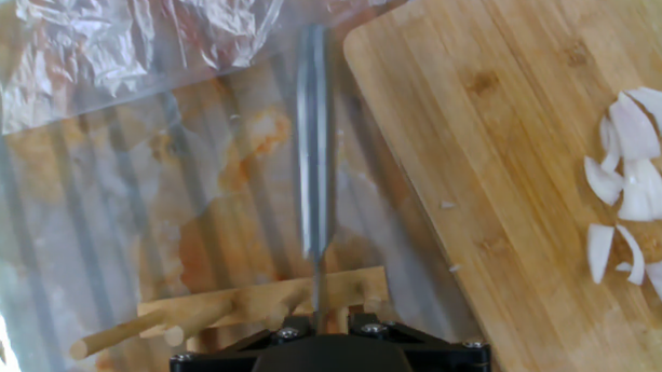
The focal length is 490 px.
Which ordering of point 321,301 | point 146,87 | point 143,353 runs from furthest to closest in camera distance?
point 146,87
point 143,353
point 321,301

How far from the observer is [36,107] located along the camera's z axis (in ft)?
1.12

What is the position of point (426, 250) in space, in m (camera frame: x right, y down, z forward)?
(0.062, 0.042, 0.318)

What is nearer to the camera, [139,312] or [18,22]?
[139,312]

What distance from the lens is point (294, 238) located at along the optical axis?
324 millimetres

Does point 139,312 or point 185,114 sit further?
point 185,114

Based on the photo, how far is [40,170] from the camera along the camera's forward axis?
1.111 feet

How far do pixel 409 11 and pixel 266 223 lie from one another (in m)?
0.17

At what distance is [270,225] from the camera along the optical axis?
326 mm

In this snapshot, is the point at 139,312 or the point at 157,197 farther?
the point at 157,197

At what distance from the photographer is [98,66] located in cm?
34.2

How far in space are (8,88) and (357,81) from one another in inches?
9.65

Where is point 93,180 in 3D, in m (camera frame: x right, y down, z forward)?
(-0.162, -0.004, 0.336)

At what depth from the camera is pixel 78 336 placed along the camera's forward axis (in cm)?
32.3

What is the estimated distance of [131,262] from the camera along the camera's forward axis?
328 millimetres

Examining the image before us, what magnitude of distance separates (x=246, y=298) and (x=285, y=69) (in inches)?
6.14

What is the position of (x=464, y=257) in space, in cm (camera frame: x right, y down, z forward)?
(8.3, 4.4, 30.0)

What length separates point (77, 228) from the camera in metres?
0.33

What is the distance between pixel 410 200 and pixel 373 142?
0.05 metres

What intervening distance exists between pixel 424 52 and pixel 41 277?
29.6 centimetres

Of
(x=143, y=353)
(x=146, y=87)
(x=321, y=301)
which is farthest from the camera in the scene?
(x=146, y=87)

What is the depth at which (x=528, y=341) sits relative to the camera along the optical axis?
293mm

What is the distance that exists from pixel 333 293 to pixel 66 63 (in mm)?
244
